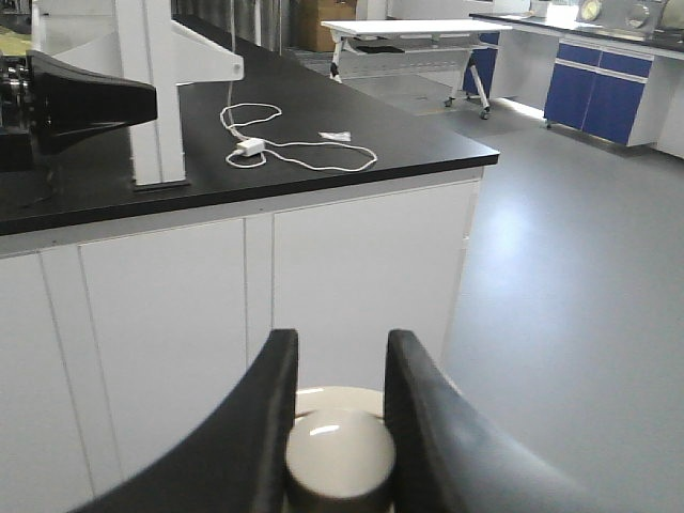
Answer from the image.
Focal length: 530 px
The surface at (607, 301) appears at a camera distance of 2.06 m.
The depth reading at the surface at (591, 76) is 3.84 m.
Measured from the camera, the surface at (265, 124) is 1.31 m away.
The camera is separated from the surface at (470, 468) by 0.07 m.
